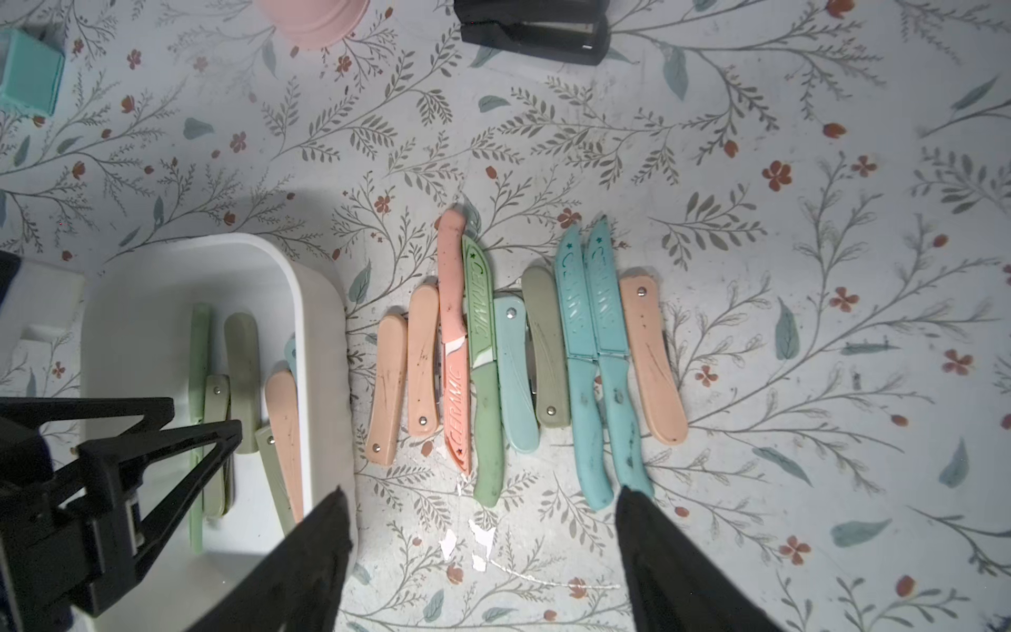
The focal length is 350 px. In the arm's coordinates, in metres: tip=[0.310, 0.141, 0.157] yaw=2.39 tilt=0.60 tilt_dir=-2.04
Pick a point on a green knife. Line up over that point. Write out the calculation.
Green knife: at (489, 442)
Spot straight below the gripper: (531, 417)
Gap right in the image ≈ -0.027 m
Gap up in the image ≈ -0.016 m
Image right, in the arm's axes = (cos(yaw), sin(yaw)) = (cos(2.39), sin(2.39)) = (-0.731, 0.683)
Image up, in the arm's axes = (-sin(yaw), cos(yaw)) = (-0.683, -0.731)
Move = gap right × image right + gap up × image up = -0.027 × (-0.731, 0.683) + (-0.016) × (-0.683, -0.731) = (0.031, -0.007) m
Goal = tip + move = (0.310, 0.141) + (0.031, -0.007) = (0.341, 0.134) m
Length of the move = √(0.031² + (-0.007)²) = 0.032 m
Lined up before the move (within 0.02 m)? 0.032 ≥ 0.02, so no
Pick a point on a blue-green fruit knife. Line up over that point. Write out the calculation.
Blue-green fruit knife: at (570, 273)
Spot straight below the gripper: (531, 417)
Gap right in the image ≈ 0.026 m
Gap up in the image ≈ 0.088 m
Image right, in the arm's axes = (cos(yaw), sin(yaw)) = (cos(2.39), sin(2.39)) = (-0.731, 0.683)
Image up, in the arm's axes = (-sin(yaw), cos(yaw)) = (-0.683, -0.731)
Move = gap right × image right + gap up × image up = 0.026 × (-0.731, 0.683) + 0.088 × (-0.683, -0.731) = (-0.079, -0.047) m
Goal = tip + move = (0.310, 0.141) + (-0.079, -0.047) = (0.231, 0.094) m
Length of the move = √((-0.079)² + (-0.047)²) = 0.092 m
Lined up before the move (within 0.02 m)? 0.092 ≥ 0.02, so no
